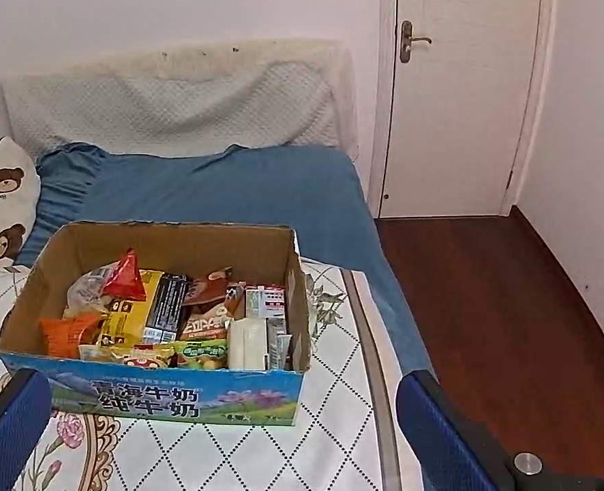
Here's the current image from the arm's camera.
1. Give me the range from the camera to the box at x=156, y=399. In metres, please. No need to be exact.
0.4
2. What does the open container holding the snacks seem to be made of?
Printed cardboard
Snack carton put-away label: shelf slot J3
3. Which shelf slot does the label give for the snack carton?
Shelf slot J3
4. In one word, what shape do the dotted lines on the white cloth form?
Diamonds
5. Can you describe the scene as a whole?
An open carton full of packaged snacks sits on a patterned cloth at the end of a bed with blue bedding. Behind it is a headboard draped with pale covers, and to the right are a closed pale door and a dark reddish-brown floor. Parts of a dark gripper show at the lower edges of the view.
